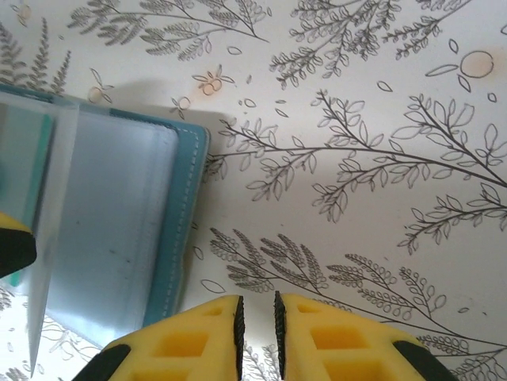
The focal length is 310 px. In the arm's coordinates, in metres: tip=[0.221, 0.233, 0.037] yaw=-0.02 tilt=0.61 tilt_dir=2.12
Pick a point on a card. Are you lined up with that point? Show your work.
Card: at (44, 159)
Where the gripper would land if lowered vertically: (283, 287)
Gap right in the picture ≈ -0.109 m
Gap up in the picture ≈ 0.055 m
Picture right, in the arm's axes = (cos(yaw), sin(yaw)) = (cos(-0.02), sin(-0.02)) = (1.000, -0.020)
Picture up, in the arm's axes = (-sin(yaw), cos(yaw)) = (0.020, 1.000)
Move = gap right × picture right + gap up × picture up = -0.109 × (1.000, -0.020) + 0.055 × (0.020, 1.000) = (-0.108, 0.057) m
Target = tip + move = (0.221, 0.233) + (-0.108, 0.057) = (0.113, 0.290) m
Length of the move = √((-0.108)² + 0.057²) = 0.122 m
Lined up (within 0.02 m)? 0.122 ≥ 0.02, so no
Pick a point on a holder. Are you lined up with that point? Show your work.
Holder: at (120, 215)
Where the gripper would land if lowered vertically: (283, 287)
Gap right in the picture ≈ -0.065 m
Gap up in the picture ≈ 0.028 m
Picture right, in the arm's axes = (cos(yaw), sin(yaw)) = (cos(-0.02), sin(-0.02)) = (1.000, -0.020)
Picture up, in the arm's axes = (-sin(yaw), cos(yaw)) = (0.020, 1.000)
Move = gap right × picture right + gap up × picture up = -0.065 × (1.000, -0.020) + 0.028 × (0.020, 1.000) = (-0.064, 0.029) m
Target = tip + move = (0.221, 0.233) + (-0.064, 0.029) = (0.157, 0.262) m
Length of the move = √((-0.064)² + 0.029²) = 0.070 m
Lined up (within 0.02 m)? 0.070 ≥ 0.02, so no
